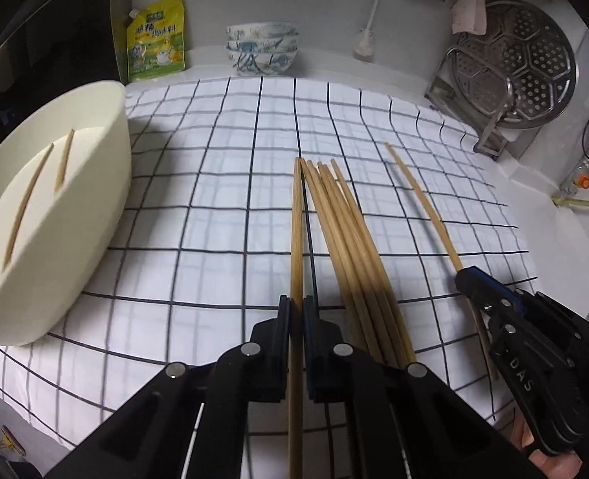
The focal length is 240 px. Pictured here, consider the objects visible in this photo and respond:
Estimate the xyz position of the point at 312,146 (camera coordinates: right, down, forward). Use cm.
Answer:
(1.9, -9.8, 24.0)

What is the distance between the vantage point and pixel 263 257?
16.3 centimetres

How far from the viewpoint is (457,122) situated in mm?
297

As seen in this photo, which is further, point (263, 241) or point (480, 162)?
point (480, 162)

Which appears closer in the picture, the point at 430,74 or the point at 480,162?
the point at 480,162

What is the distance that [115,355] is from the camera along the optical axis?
0.108m

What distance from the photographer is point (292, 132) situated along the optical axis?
0.248 meters

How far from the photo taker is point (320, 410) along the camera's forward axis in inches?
4.44

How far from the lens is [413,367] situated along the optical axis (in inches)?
2.56

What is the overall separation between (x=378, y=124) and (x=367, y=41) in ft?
0.781

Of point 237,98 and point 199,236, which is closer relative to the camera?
point 199,236

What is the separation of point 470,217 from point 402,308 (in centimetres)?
16.0

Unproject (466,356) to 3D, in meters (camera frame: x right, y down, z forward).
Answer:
(0.135, 0.092, 0.137)

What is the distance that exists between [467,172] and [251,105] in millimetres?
316

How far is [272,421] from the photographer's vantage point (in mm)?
106

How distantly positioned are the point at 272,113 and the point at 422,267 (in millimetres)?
240

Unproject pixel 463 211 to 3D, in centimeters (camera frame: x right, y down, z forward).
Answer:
(19.3, -3.3, 22.5)

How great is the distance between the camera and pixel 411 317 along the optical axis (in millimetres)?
153

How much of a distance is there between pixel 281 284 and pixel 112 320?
121mm

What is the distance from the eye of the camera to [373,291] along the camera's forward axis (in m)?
0.154

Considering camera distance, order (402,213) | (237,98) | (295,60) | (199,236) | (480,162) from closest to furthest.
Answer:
(199,236) → (402,213) → (237,98) → (480,162) → (295,60)

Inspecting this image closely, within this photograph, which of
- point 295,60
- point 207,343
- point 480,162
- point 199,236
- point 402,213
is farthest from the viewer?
point 295,60

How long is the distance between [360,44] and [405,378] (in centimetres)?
52.8
